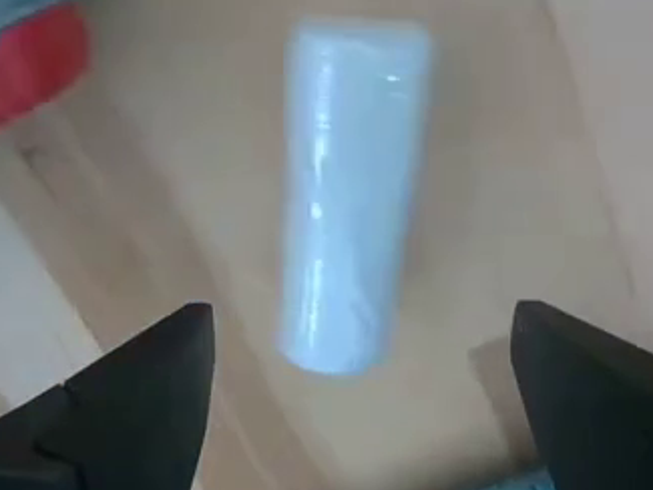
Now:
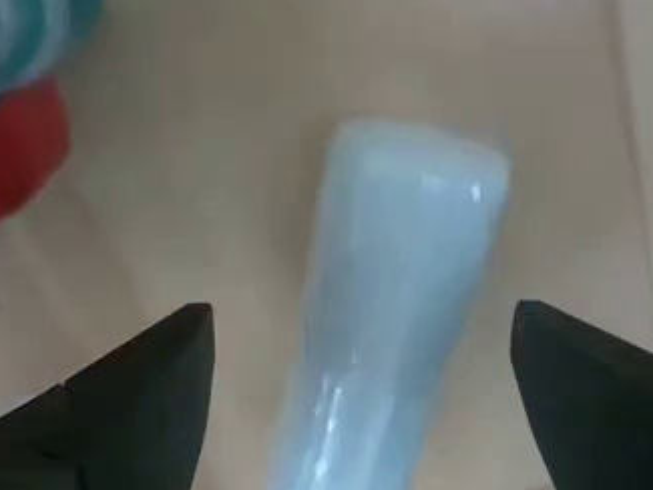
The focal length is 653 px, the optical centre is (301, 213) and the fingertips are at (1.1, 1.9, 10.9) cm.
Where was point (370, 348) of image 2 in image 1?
[342, 212]
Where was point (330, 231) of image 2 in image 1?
[299, 117]
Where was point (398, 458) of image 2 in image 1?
[379, 293]
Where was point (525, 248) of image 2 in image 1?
[468, 115]
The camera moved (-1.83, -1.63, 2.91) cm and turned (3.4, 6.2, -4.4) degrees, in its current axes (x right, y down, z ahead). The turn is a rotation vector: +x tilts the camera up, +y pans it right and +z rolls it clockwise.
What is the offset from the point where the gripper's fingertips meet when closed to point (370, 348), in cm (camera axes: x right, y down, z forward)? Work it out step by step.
Match in image 1: (342, 212)
Lens distortion: small
Corrected for the turn = (342, 212) rotated by (-3.4, -6.2, 4.4) degrees = (270, 251)
Disparity in x = 270 − 370 = -100 px
Pixels from centre = 270 − 301 = -31 px
Depth = (focal length × move right − pixels from centre × move ahead) / disparity = (653 × (-1.83) − (-31) × 2.91) / (-100) = (-1194.99 − (-90.21)) / (-100) = -1104.78 / (-100) = 11.0 cm
Right of the camera = (x − centre x) × depth / focal length = (370 − 301) × 11.0 / 653 = 1.2 cm
Down from the camera = (y − centre y) × depth / focal length = (348 − 213) × 11.0 / 653 = 2.3 cm
Offset = (right, down, depth) − fingertips = (1.2, 2.3, 11.0) − (1.1, 1.9, 10.9) = (0.1, 0.4, 0.1) cm
Between the fingers? yes
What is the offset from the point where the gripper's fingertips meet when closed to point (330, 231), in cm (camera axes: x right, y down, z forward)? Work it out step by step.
Match in image 1: (299, 117)
Lens distortion: small
Corrected for the turn = (299, 117) rotated by (-3.4, -6.2, 4.4) degrees = (234, 153)
Disparity in x = 234 − 330 = -96 px
Pixels from centre = 234 − 301 = -67 px
Depth = (focal length × move right − pixels from centre × move ahead) / disparity = (653 × (-1.83) − (-67) × 2.91) / (-96) = (-1194.99 − (-194.97)) / (-96) = -1000.02 / (-96) = 10.4 cm
Right of the camera = (x − centre x) × depth / focal length = (330 − 301) × 10.4 / 653 = 0.5 cm
Down from the camera = (y − centre y) × depth / focal length = (231 − 213) × 10.4 / 653 = 0.3 cm
Offset = (right, down, depth) − fingertips = (0.5, 0.3, 10.4) − (1.1, 1.9, 10.9) = (-0.6, -1.6, -0.5) cm
Between the fingers? maybe
